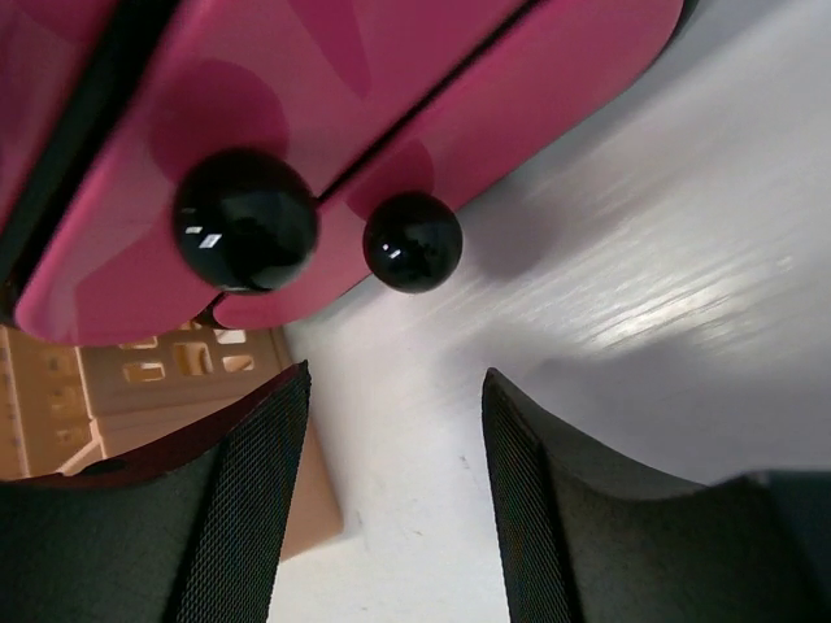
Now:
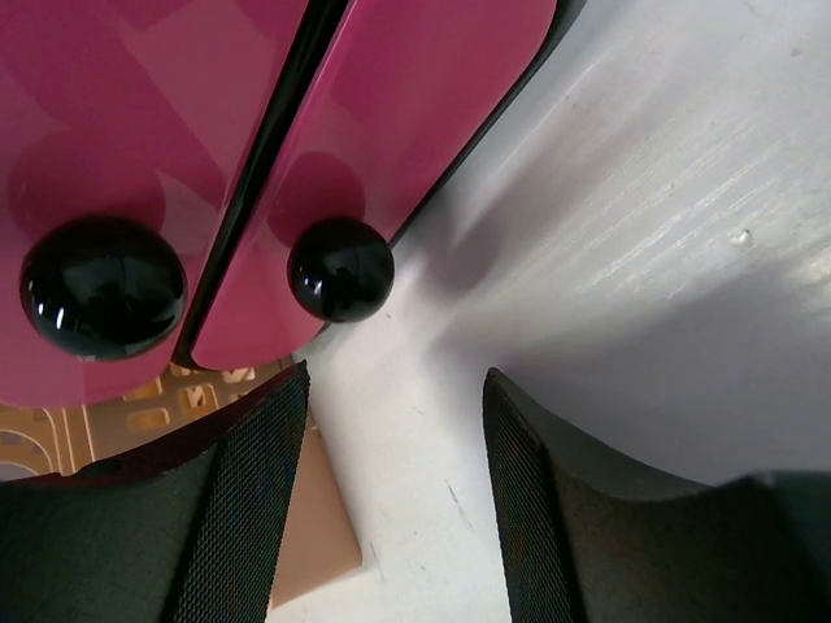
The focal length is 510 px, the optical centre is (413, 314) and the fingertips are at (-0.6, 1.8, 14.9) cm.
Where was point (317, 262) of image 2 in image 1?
[398, 232]
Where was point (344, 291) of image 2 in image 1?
[420, 263]
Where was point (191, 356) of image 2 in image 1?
[212, 313]
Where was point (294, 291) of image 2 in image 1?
[364, 256]
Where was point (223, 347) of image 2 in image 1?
[245, 307]
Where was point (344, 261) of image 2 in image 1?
[424, 234]
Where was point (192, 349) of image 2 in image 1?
[215, 307]
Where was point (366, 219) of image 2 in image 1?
[442, 200]
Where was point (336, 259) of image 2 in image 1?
[417, 232]
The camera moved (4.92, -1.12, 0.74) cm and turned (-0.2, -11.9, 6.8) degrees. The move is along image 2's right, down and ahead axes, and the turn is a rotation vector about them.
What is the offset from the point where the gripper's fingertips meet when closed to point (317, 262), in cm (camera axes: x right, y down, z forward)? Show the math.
Same point in image 1: (398, 232)
Lens distortion: small
Without the rotation = (398, 232) rotated by (0.2, 11.9, -6.8) degrees = (495, 225)
Shift in x = 495 - 317 = 178 px
Pixels from centre = 495 - 413 = 82 px
Depth = (focal length · move right - pixels from centre · move ahead) / shift = (510 · 4.92 - 82 · 0.74) / 178 = (2509.2 - 60.68) / 178 = 2448.52 / 178 = 13.8 cm
Right of the camera = (x - centre x) · depth / focal length = (317 - 413) · 13.8 / 510 = -2.6 cm
Down from the camera = (y - centre y) · depth / focal length = (262 - 314) · 13.8 / 510 = -1.4 cm
Offset = (right, down, depth) - fingertips = (-2.6, -1.4, 13.8) - (-0.6, 1.8, 14.9) = (-2.0, -3.2, -1.1) cm
Between the fingers? no
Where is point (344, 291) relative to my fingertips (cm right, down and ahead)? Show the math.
Same point in image 1: (420, 263)
Lens distortion: small
Without the rotation = (420, 263) rotated by (0.2, 11.9, -6.8) degrees = (521, 253)
Shift in x = 521 - 344 = 177 px
Pixels from centre = 521 - 413 = 108 px
Depth = (focal length · move right - pixels from centre · move ahead) / shift = (510 · 4.92 - 108 · 0.74) / 177 = (2509.2 - 79.92) / 177 = 2429.28 / 177 = 13.7 cm
Right of the camera = (x - centre x) · depth / focal length = (344 - 413) · 13.7 / 510 = -1.9 cm
Down from the camera = (y - centre y) · depth / focal length = (291 - 314) · 13.7 / 510 = -0.6 cm
Offset = (right, down, depth) - fingertips = (-1.9, -0.6, 13.7) - (-0.6, 1.8, 14.9) = (-1.3, -2.4, -1.2) cm
Between the fingers? no
